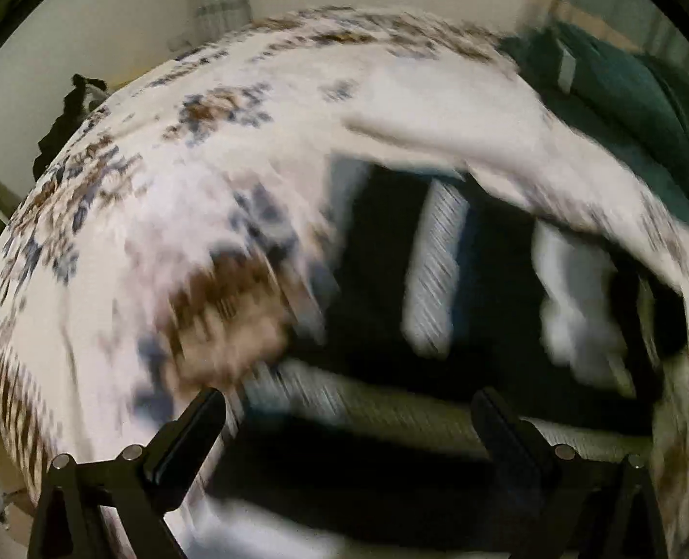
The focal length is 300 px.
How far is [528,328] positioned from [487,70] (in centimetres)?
66.5

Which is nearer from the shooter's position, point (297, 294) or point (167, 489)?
point (167, 489)

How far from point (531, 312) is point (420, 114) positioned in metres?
0.28

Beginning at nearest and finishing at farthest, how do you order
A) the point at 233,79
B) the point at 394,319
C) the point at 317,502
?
the point at 317,502 < the point at 394,319 < the point at 233,79

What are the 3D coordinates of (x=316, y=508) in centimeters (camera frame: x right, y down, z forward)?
(-2.0, 15.6, 15.9)

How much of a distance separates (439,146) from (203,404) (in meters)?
0.38

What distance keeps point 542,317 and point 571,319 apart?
4.1 cm

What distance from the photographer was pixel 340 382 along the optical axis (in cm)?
20.3

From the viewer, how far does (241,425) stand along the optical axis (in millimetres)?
187

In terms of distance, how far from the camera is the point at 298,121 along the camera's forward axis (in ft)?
1.18

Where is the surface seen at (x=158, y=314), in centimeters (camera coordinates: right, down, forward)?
(-16.8, 2.8, 22.9)

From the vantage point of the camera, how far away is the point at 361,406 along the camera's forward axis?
19.5 cm

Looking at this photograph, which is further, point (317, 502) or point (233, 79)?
point (233, 79)

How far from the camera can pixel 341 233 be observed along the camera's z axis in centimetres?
26.3

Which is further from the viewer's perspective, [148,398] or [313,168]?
[313,168]

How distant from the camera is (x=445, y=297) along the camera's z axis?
0.23m

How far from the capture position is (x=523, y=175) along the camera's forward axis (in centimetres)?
33.3

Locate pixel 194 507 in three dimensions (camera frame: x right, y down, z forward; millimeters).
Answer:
(-114, 167, 151)

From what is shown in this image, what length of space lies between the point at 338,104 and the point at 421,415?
0.41 m

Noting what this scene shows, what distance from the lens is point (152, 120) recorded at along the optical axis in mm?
407

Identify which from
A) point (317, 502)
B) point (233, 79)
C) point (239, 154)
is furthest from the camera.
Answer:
point (233, 79)

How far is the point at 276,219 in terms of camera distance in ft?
0.89

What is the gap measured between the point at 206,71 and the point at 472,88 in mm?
558
